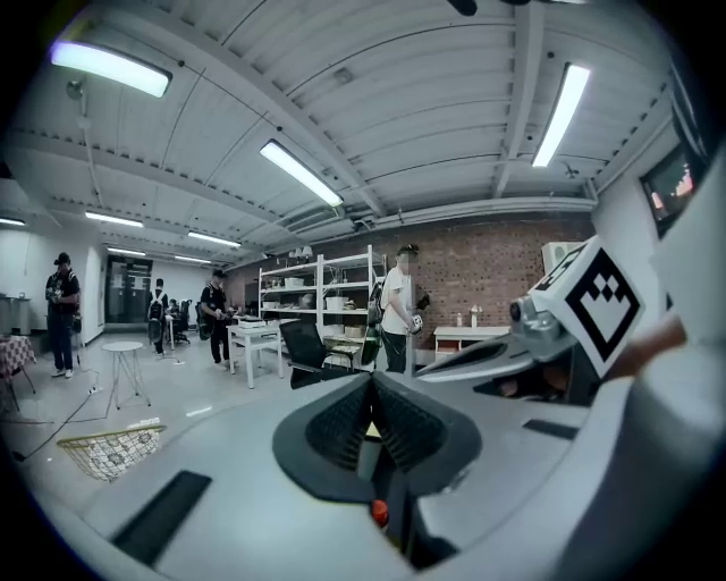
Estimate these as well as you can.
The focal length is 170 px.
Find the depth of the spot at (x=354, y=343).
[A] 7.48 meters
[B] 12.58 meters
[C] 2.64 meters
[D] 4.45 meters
C
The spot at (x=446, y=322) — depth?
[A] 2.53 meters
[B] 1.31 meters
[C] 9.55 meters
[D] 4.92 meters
A
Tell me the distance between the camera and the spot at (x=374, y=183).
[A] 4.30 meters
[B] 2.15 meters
B
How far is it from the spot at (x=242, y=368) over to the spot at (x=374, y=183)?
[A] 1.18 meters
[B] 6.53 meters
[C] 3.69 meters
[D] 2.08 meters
C
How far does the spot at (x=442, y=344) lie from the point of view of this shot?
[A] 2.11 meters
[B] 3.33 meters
A
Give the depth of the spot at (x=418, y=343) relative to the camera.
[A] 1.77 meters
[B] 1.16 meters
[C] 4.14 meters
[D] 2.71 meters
D
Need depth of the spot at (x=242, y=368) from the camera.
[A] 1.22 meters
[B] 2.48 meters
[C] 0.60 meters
B
